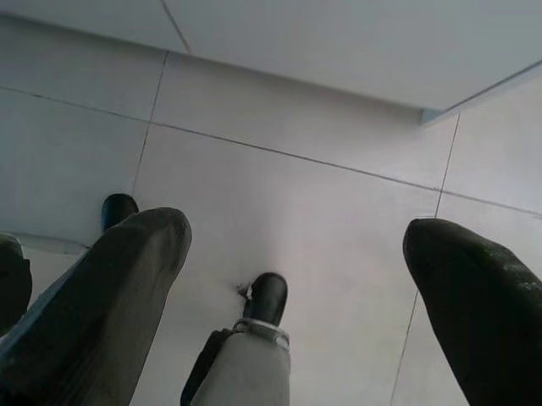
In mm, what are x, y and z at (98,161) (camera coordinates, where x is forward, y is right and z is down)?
(623, -315, -69)

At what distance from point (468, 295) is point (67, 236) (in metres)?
0.690

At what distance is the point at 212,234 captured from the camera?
0.634 metres

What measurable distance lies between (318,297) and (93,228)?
17.11 inches

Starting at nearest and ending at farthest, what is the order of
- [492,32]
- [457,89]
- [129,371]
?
[129,371] < [492,32] < [457,89]

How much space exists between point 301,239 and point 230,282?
0.152 metres

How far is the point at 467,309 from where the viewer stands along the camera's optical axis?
73mm

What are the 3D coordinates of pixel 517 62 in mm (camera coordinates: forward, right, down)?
(368, 263, -147)

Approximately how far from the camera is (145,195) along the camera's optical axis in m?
0.629

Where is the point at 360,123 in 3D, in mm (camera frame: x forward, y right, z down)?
(639, 165, -140)

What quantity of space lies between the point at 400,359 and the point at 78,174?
691mm

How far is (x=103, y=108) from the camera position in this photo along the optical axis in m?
0.629

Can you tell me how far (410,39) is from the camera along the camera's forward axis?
37.7 cm

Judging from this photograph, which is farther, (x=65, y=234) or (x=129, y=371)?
(x=65, y=234)

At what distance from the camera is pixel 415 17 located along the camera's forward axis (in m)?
0.338

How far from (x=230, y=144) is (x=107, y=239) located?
1.878 feet

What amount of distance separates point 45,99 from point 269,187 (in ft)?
1.465

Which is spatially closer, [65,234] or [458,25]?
[458,25]

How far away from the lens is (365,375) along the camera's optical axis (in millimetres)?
644

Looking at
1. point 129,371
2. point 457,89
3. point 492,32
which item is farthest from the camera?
point 457,89

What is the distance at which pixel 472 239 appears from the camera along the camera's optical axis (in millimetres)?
78

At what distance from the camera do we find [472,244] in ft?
0.249

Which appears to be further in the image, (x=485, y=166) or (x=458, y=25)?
(x=485, y=166)
